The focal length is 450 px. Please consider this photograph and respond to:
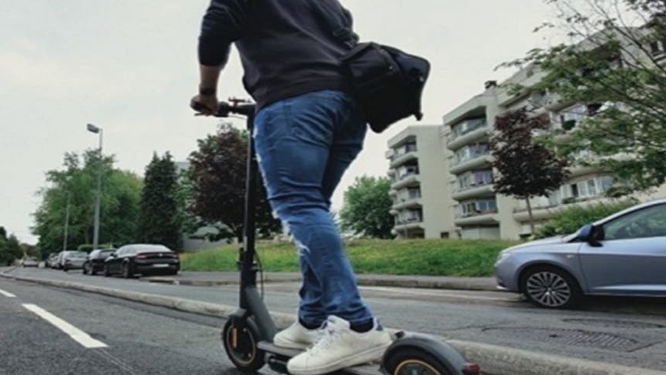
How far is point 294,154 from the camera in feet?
6.33

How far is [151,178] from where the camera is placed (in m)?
61.3

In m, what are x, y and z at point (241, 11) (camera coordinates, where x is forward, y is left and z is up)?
(1.97, 0.40, 0.76)

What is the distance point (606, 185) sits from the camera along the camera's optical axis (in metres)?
35.3

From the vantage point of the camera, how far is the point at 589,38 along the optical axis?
404 inches

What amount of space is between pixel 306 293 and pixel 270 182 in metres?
0.53

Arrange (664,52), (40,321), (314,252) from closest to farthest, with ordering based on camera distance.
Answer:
1. (314,252)
2. (40,321)
3. (664,52)

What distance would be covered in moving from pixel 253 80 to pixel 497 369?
6.80 feet

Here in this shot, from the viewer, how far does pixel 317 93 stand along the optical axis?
1.96 metres

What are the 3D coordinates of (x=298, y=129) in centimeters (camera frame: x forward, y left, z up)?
(193, 15, 25)

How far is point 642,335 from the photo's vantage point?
153 inches

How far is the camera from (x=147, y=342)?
325 cm

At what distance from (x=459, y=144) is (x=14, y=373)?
177 feet

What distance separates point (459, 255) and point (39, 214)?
71.3 m

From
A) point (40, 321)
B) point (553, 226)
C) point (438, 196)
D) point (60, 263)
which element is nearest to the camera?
point (40, 321)

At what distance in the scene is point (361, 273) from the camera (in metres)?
14.6

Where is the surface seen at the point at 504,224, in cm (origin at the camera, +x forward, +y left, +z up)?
(4611, -1663, -369)

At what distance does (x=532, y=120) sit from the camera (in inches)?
874

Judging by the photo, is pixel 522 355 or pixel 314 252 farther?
pixel 522 355

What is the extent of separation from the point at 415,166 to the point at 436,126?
6714mm

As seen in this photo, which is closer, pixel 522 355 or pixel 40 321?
pixel 522 355

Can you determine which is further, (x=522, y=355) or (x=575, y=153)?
(x=575, y=153)

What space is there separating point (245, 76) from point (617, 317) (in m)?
5.40
